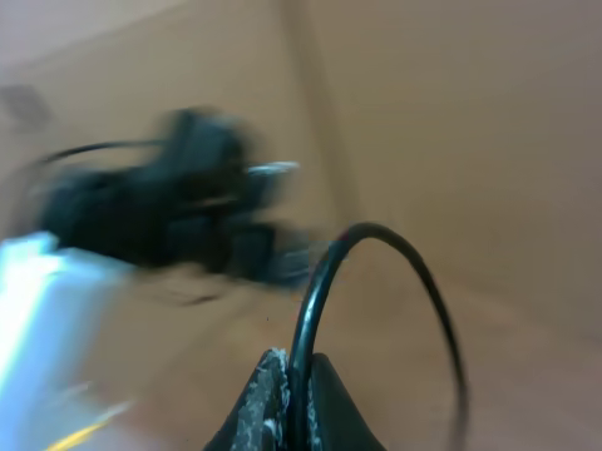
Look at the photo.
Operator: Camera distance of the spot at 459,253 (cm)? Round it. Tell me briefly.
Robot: Relative to the camera, the spot at 459,253 sits at a depth of 80 cm.
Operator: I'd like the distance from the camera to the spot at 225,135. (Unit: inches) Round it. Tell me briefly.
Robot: The range from the camera to the spot at 225,135 is 13 in.
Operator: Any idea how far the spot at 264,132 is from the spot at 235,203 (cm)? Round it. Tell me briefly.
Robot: Measured point to point, the spot at 264,132 and the spot at 235,203 are 61 cm apart.
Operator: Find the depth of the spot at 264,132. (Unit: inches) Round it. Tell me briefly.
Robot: The spot at 264,132 is at a depth of 37 in.
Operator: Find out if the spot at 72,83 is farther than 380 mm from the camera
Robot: yes
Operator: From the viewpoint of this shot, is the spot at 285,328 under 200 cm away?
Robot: yes
